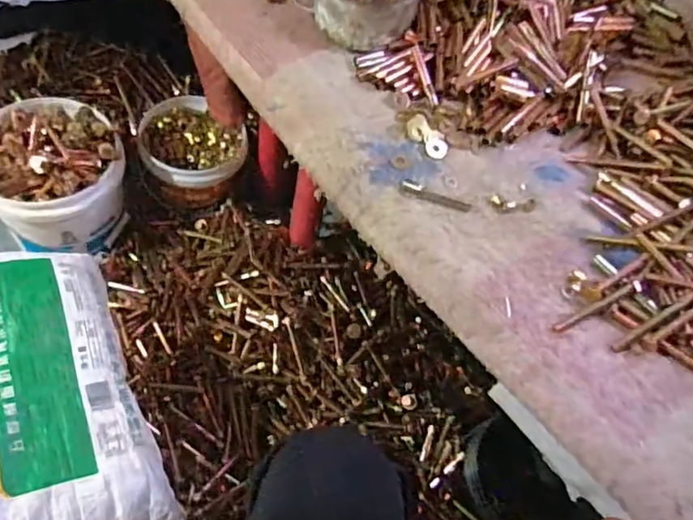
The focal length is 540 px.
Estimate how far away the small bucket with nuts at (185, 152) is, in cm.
115.8
